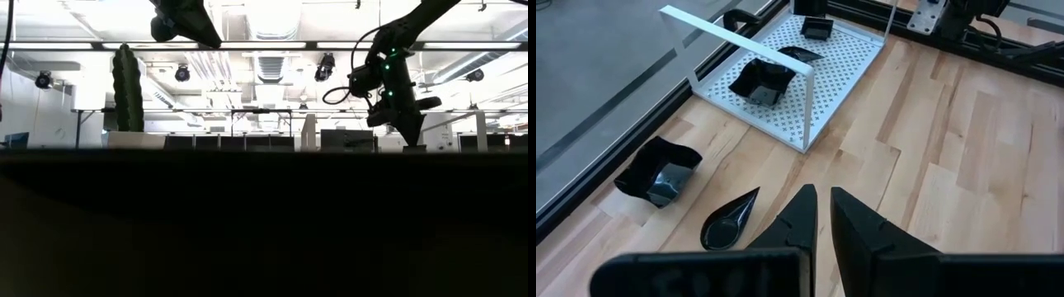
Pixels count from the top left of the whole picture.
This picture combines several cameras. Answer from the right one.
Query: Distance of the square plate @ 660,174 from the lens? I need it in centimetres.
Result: The square plate @ 660,174 lies at roughly 38 cm from the camera.
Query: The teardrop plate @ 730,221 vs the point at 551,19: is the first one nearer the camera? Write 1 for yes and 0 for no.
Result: 1
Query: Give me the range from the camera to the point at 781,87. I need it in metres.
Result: Relative to the camera, the point at 781,87 sits at a depth of 0.44 m.
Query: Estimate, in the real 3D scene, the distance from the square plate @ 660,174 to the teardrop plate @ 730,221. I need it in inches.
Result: Between the square plate @ 660,174 and the teardrop plate @ 730,221, the distance is 5 in.
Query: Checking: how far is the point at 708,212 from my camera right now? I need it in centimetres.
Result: The distance between the lens and the point at 708,212 is 36 cm.
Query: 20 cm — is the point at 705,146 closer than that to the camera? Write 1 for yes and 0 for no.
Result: 0
